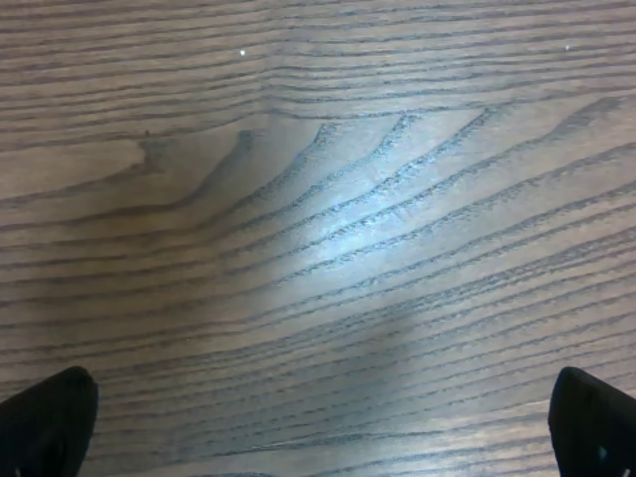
- Guess how far the point at 513,100 is from the lens. Reply in plain English.
- 6.6 inches, roughly.
- How far does the camera sit from the point at 437,40? Reply in plain English.
- That's 6.5 inches.
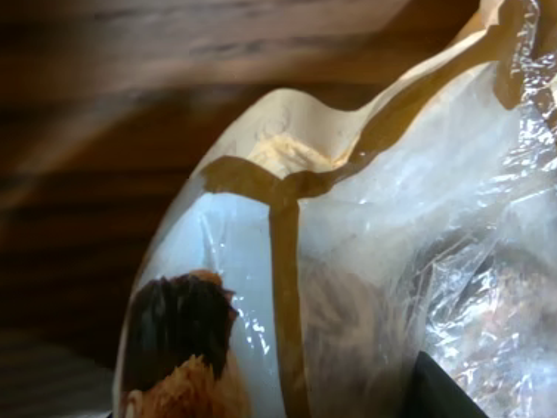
- Guess how far the point at 535,62 is from the lens. Reply in plain English.
- 4.0 inches, roughly.
- How far does the camera sit from the point at 525,269? Reply in plain English.
- That's 5.0 inches.
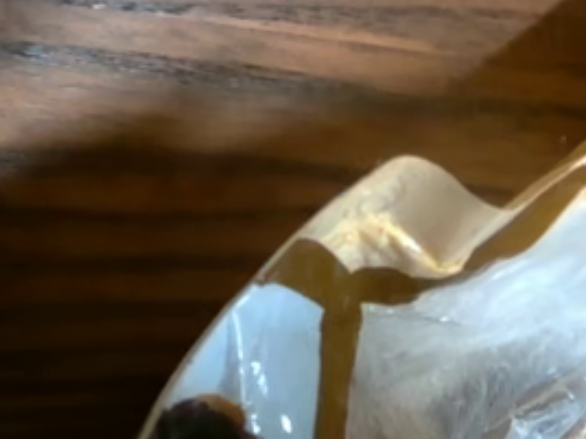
- Guess how far the point at 523,119 is from the lens. Reply in plain English.
- 4.0 inches, roughly.
- How far does the camera sit from the point at 75,413? Reply in plain English.
- That's 3.3 inches.
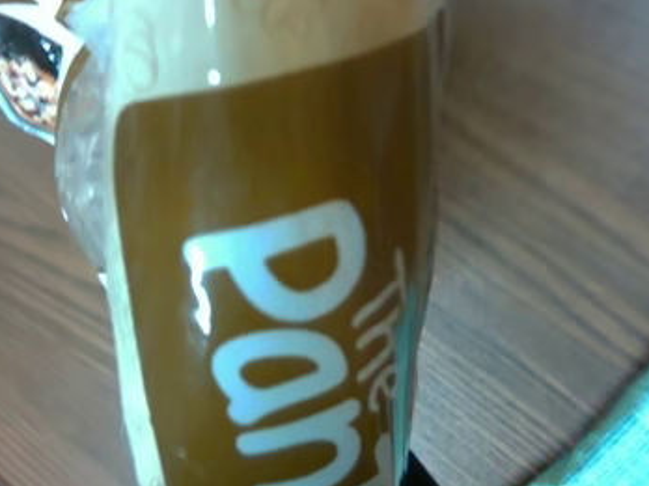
- Guess how far the point at 109,414 is from the lens. Reply in plain English.
- 13.5 inches, roughly.
- How far does the camera sit from the point at 636,207? Reply in plain English.
- That's 8.5 inches.
